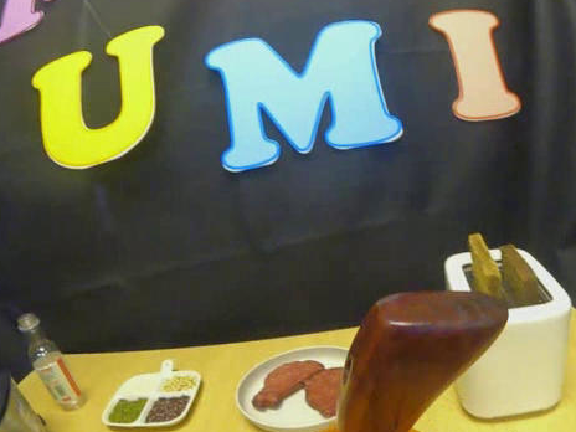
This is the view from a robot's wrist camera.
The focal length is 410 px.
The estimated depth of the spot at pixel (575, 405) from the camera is 0.311 m.
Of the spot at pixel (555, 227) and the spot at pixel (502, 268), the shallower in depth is the spot at pixel (502, 268).
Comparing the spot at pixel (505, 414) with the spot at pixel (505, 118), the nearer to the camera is the spot at pixel (505, 414).
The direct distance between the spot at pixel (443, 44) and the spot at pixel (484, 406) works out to 0.799 m.
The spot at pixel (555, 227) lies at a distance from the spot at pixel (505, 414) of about 0.598 m.
